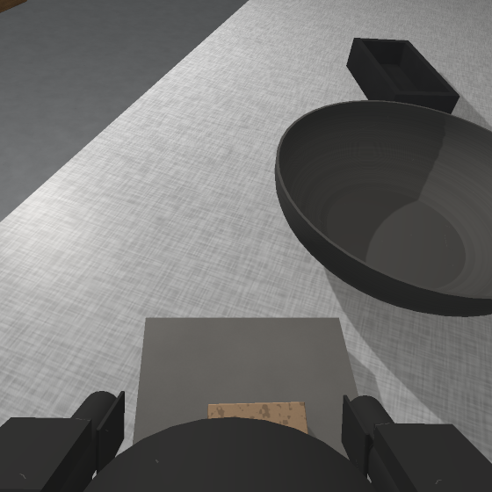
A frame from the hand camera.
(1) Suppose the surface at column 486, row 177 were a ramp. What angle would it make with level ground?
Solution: 55 deg
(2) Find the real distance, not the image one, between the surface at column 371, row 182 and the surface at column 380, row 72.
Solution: 178 millimeters
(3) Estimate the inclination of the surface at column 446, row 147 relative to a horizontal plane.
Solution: 61 deg
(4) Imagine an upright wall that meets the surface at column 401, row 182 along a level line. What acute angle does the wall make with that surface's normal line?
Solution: 28 deg
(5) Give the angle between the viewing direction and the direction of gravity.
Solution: 43 deg
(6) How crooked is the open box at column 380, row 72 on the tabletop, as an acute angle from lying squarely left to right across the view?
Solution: 82 deg
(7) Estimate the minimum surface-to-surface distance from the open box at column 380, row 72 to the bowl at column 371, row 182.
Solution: 80 millimeters
